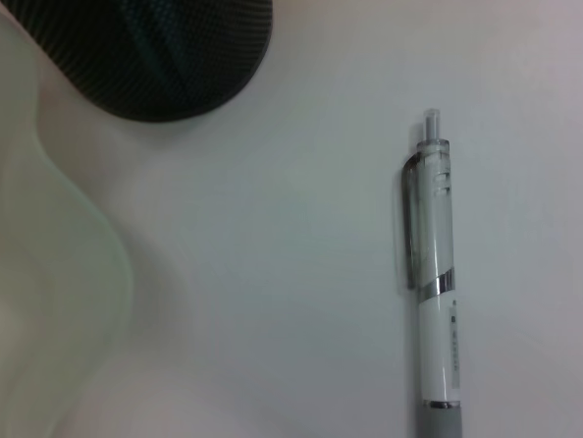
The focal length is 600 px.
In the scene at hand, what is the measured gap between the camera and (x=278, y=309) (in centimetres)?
20.1

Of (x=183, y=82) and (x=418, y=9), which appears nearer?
(x=183, y=82)

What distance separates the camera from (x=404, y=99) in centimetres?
21.5

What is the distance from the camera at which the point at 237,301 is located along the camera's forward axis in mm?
201

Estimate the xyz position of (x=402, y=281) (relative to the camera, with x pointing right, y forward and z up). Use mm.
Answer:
(38, 203, -21)

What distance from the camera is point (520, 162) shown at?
21.1cm

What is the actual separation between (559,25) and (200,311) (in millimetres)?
166

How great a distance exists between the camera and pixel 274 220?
0.678 feet

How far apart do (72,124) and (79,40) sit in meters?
0.062

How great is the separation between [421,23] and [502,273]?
9.5 cm

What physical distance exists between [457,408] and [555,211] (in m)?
0.075

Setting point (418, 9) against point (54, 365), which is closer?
point (54, 365)

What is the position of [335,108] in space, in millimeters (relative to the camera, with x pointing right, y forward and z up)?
(16, 215, 40)

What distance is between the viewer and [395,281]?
20.3 centimetres

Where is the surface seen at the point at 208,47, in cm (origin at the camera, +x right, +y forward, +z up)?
(-2.5, 17.8, 5.1)

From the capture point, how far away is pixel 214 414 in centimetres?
19.5

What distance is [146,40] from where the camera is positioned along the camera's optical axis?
160 mm

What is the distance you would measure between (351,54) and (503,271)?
0.094 metres

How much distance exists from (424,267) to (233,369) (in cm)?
7.2

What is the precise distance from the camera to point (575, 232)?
0.206 metres
